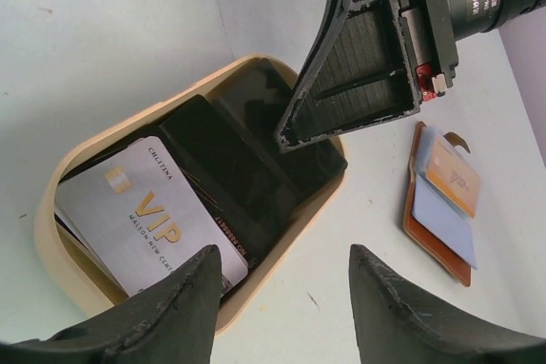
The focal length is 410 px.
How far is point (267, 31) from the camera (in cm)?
33.7
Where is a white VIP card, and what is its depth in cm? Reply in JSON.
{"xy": [130, 206], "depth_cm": 19.0}
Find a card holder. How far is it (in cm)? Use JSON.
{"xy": [450, 260], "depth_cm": 37.9}
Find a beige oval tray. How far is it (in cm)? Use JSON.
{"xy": [80, 277], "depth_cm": 15.4}
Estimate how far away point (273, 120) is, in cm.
25.5
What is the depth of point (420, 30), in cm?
20.6
